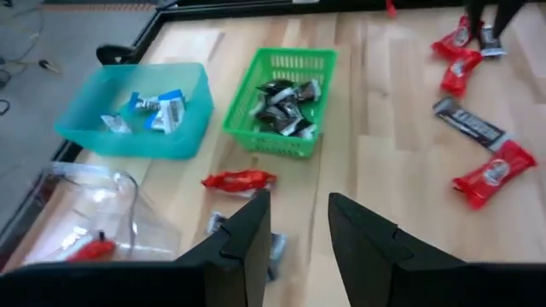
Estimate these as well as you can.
How far past the fingertips, in the pointing direction, is the red bar at (239, 180)? Around 196mm to go.
Check: the red bar at (239, 180) lies to the left of the end effector? yep
